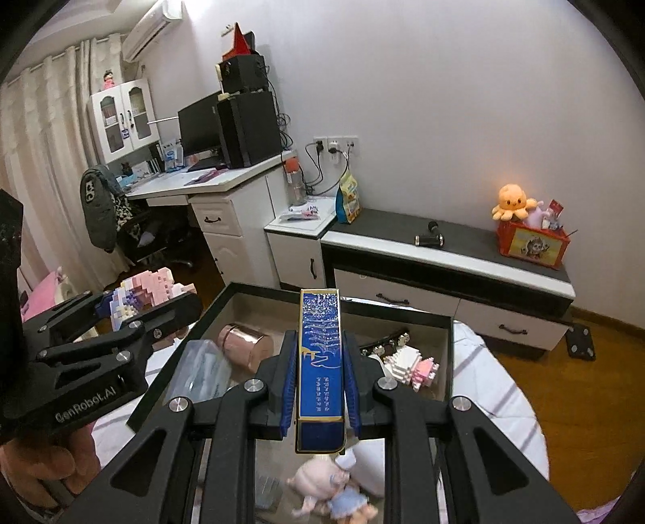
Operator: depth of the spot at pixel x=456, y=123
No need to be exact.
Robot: 79cm
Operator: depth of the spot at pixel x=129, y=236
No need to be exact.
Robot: 132cm
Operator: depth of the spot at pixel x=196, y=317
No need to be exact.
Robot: 13cm
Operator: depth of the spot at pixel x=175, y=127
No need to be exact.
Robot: 154cm
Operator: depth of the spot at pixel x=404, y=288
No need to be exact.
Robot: 101cm
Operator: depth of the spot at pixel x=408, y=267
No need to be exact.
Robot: 95cm
